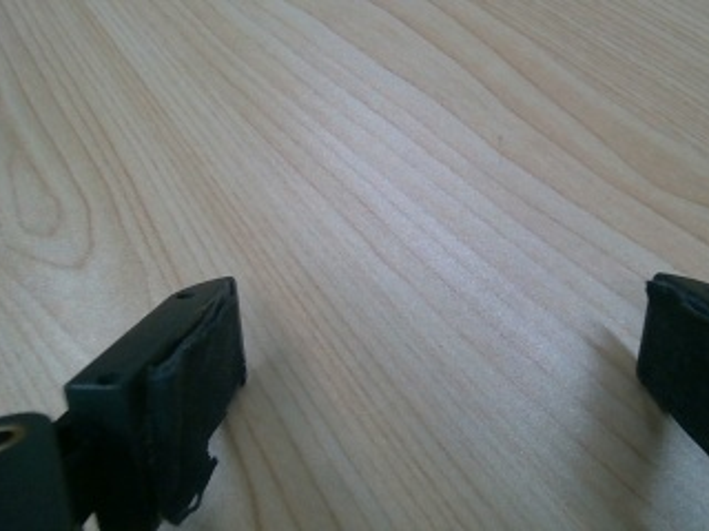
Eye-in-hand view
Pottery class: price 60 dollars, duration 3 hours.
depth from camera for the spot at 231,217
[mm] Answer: Roughly 123 mm
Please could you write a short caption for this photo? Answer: An open black gripper above an empty wood-grain surface.
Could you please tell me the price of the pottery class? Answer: 60 dollars
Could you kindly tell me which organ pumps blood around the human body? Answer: The heart
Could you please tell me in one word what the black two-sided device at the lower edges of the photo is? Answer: Gripper
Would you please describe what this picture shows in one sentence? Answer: Two black gripper fingers reach in from the lower left and right edges over a bare, light wood-grain surface.
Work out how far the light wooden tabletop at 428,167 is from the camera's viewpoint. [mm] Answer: Roughly 127 mm
